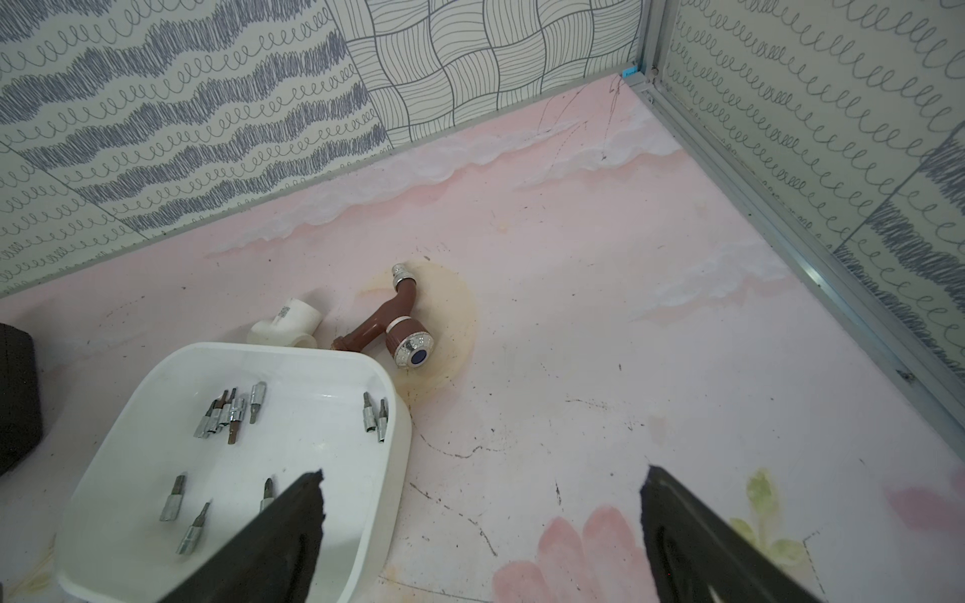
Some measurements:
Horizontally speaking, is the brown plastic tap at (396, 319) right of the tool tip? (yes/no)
No

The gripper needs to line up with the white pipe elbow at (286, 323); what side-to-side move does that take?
It's 188 mm left.

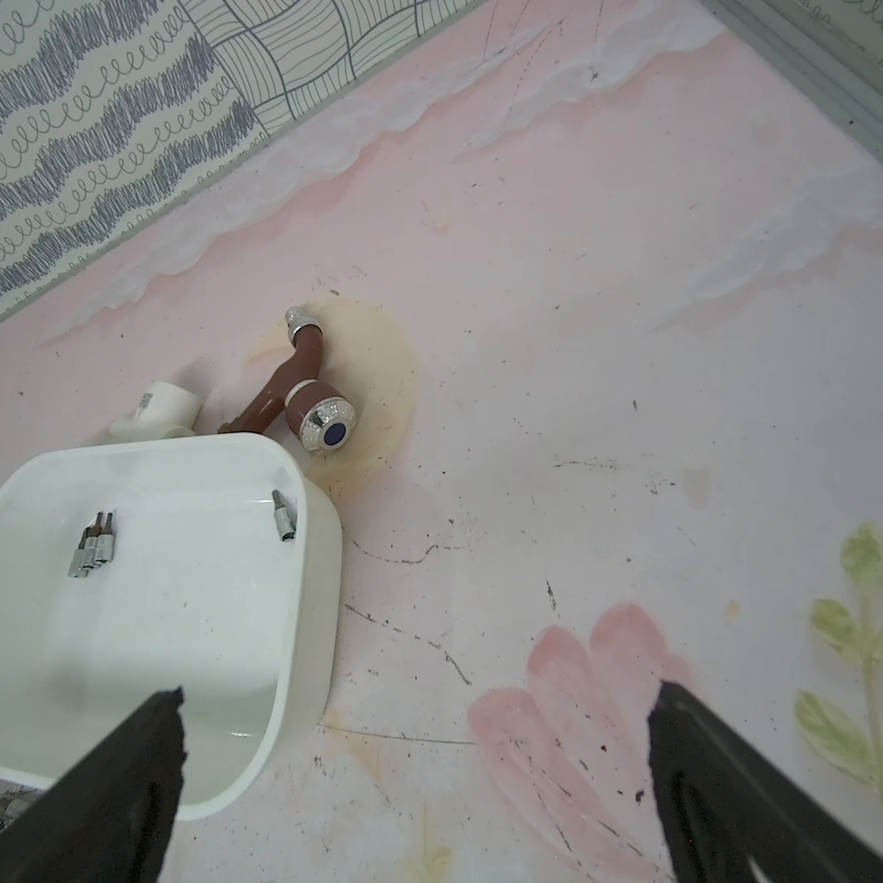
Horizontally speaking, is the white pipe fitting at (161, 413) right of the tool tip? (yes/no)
No

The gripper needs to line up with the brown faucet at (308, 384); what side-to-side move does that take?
It's 66 mm left.

